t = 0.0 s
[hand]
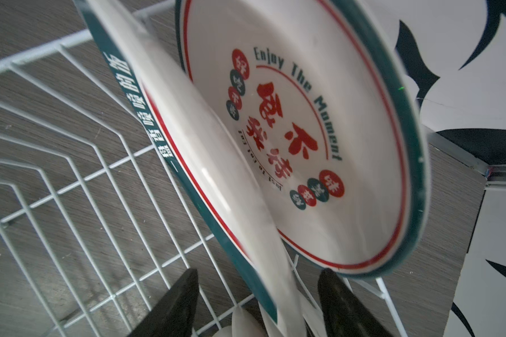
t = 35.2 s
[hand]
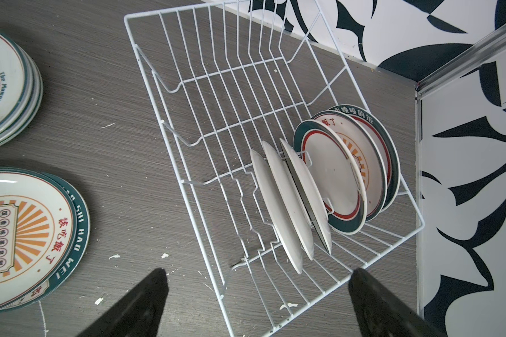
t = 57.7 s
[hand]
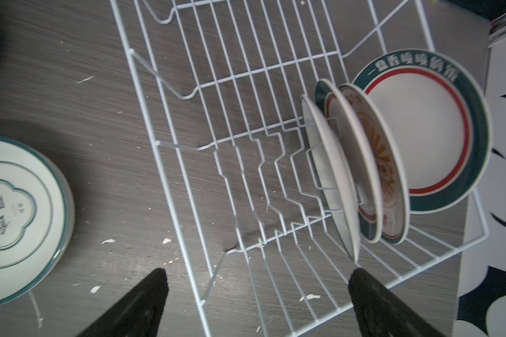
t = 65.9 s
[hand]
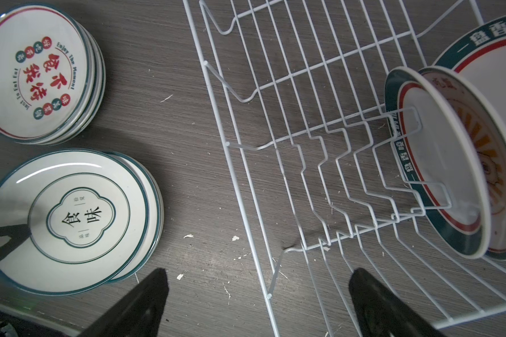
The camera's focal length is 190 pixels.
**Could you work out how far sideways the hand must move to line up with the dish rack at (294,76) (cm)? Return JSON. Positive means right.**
{"right_cm": 4.8}

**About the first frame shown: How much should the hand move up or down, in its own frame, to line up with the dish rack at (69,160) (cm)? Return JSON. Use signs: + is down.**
{"down_cm": -0.3}

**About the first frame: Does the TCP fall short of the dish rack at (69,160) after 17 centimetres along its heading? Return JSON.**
{"result": false}

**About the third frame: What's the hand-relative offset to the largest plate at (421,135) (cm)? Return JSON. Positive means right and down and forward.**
{"right_cm": 15.9, "down_cm": -3.0, "forward_cm": 12.4}

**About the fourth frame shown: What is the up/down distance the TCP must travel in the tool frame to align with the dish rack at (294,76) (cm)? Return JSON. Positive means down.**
{"down_cm": -7.5}

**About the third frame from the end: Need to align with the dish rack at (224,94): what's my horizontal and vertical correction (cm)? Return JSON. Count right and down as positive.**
{"right_cm": -8.4, "down_cm": -3.9}

